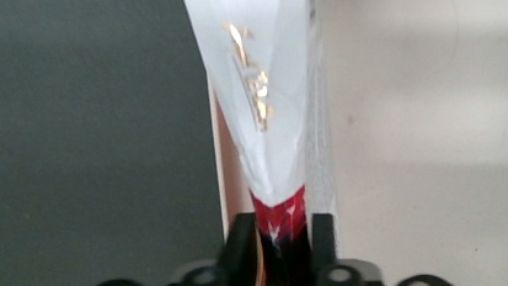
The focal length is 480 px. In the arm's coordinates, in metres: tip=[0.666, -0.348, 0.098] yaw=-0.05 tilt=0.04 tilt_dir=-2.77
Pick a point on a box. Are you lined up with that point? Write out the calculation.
Box: pixel (247, 38)
Going straight down, the gripper lands at: (278, 235)
Gap right in the image ≈ -0.003 m
Gap up in the image ≈ 0.070 m
Image right, in the arm's axes = (cos(yaw), sin(yaw)) = (cos(-0.05), sin(-0.05)) = (0.999, -0.050)
Image up, in the arm's axes = (-sin(yaw), cos(yaw)) = (0.050, 0.999)
Move = gap right × image right + gap up × image up = -0.003 × (0.999, -0.050) + 0.070 × (0.050, 0.999) = (0.001, 0.070) m
New position = tip + move = (0.666, -0.348) + (0.001, 0.070) = (0.667, -0.278) m
Length of the move = √(0.001² + 0.070²) = 0.070 m
Lined up (within 0.02 m)? 0.070 ≥ 0.02, so no
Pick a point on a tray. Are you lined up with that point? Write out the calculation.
Tray: pixel (507, 88)
Going straight down, the gripper lands at: (278, 235)
Gap right in the image ≈ 0.103 m
Gap up in the image ≈ 0.037 m
Image right, in the arm's axes = (cos(yaw), sin(yaw)) = (cos(-0.05), sin(-0.05)) = (0.999, -0.050)
Image up, in the arm's axes = (-sin(yaw), cos(yaw)) = (0.050, 0.999)
Move = gap right × image right + gap up × image up = 0.103 × (0.999, -0.050) + 0.037 × (0.050, 0.999) = (0.105, 0.032) m
New position = tip + move = (0.666, -0.348) + (0.105, 0.032) = (0.771, -0.316) m
Length of the move = √(0.105² + 0.032²) = 0.110 m
Lined up (within 0.02 m)? 0.110 ≥ 0.02, so no
